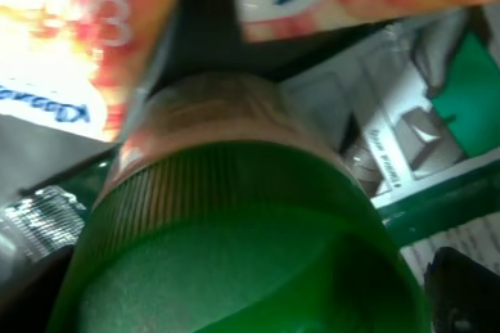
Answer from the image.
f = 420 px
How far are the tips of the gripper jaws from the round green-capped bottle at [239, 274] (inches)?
1.2 inches

